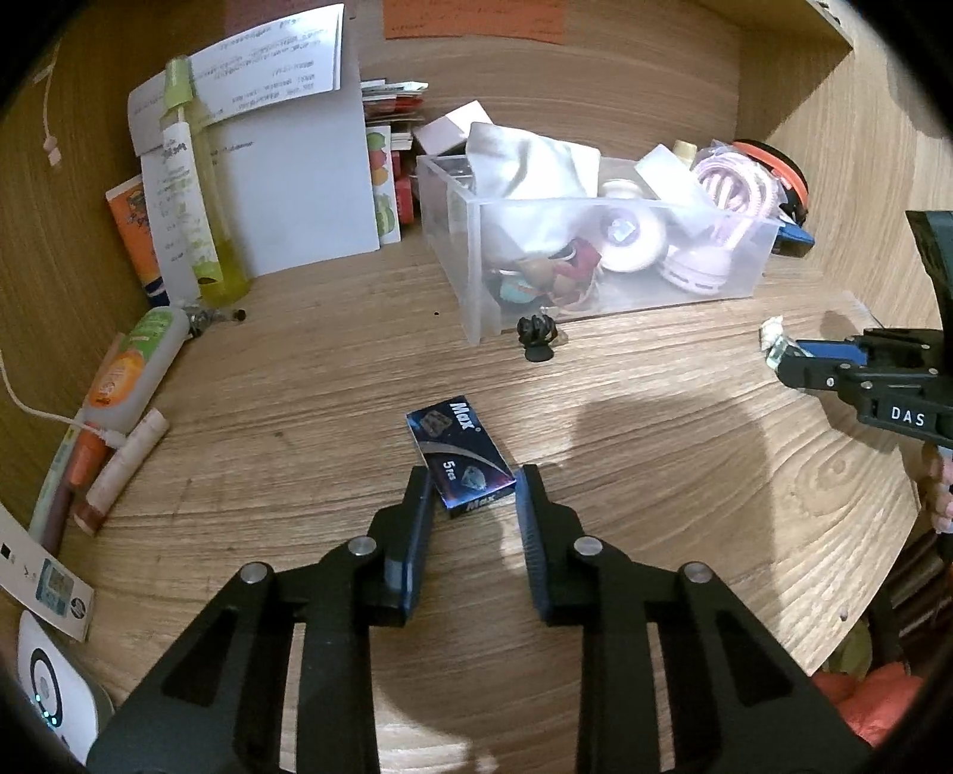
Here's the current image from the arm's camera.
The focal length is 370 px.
1. Tell me the coordinates of the small black clip in the camera's frame of reference, where the axes are x right, y down, z forward, in mm.
(28, -26, 177)
